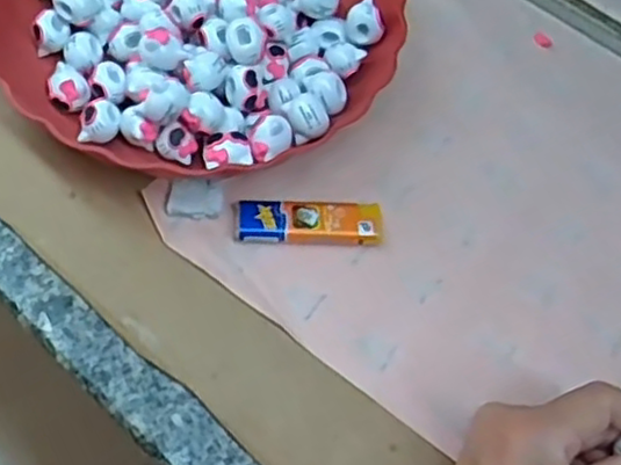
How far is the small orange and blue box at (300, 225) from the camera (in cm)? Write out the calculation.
Edges: (236, 220), (382, 225)
True size: about 7.9 cm
Size in the image = sqrt((382 - 236)^2 + (225 - 220)^2) = 146 px
Focal length: about 760 px
Depth = focal length * true size / size in the image = 760 * 7.9 / 146 = 41.1 cm
